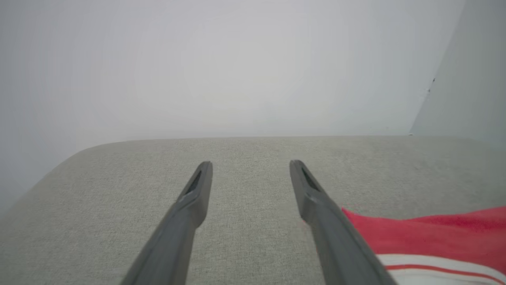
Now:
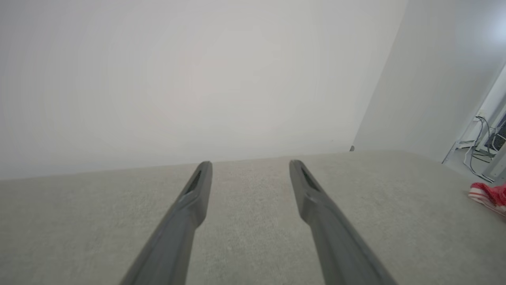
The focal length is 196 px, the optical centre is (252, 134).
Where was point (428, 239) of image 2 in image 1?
[451, 192]
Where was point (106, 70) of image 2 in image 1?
[197, 67]
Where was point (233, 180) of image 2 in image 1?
[289, 145]
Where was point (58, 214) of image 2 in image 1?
[179, 156]
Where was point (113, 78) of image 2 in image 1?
[201, 72]
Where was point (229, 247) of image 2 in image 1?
[288, 178]
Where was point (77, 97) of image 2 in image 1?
[178, 86]
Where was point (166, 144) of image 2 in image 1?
[234, 123]
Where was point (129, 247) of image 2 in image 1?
[226, 173]
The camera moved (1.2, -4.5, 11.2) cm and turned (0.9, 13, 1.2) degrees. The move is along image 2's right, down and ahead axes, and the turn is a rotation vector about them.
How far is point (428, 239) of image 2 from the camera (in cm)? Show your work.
Same point in image 1: (451, 192)
Lens distortion: too large to triangulate
Estimated depth ≈ 24.1 cm
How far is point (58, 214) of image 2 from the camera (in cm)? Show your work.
Same point in image 1: (179, 156)
Lens distortion: too large to triangulate
Estimated depth ≈ 22.4 cm
